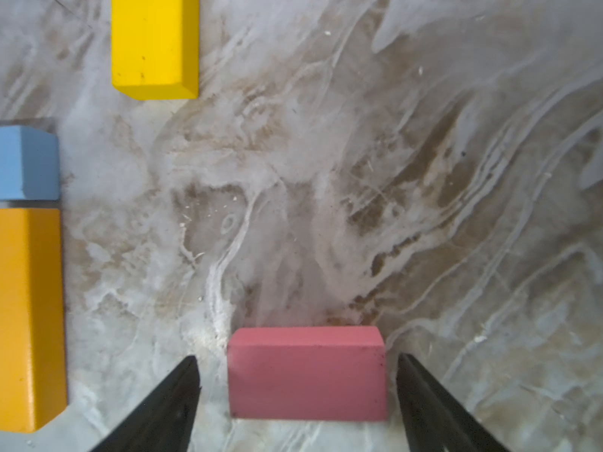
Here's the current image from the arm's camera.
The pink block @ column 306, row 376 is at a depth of 0.09 meters.
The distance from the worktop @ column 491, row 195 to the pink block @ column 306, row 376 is 0.10 meters.
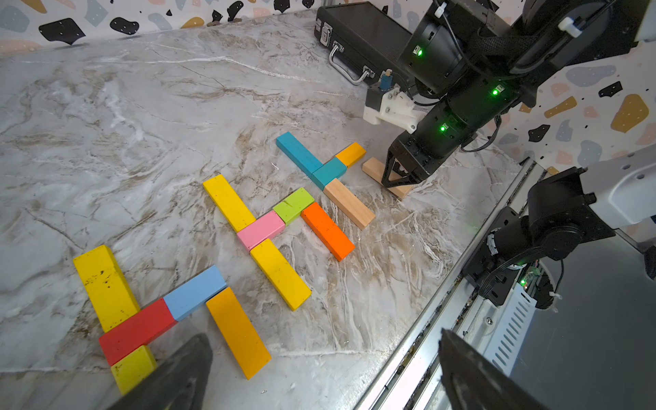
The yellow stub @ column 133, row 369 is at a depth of 0.22 meters.
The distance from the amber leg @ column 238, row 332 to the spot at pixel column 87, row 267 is 0.18 meters.
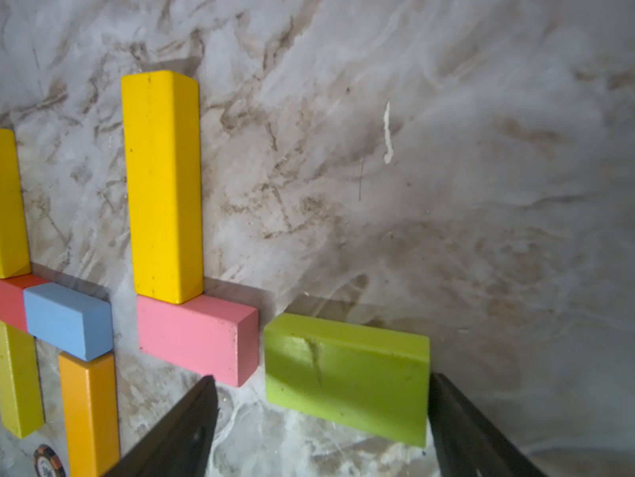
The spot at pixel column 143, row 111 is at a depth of 0.11 meters.
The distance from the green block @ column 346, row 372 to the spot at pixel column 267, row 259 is 0.05 meters.
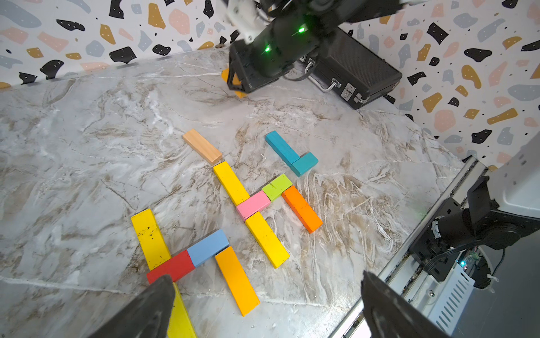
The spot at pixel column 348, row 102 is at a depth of 0.56 meters.
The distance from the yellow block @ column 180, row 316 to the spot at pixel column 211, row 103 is 0.41 meters.
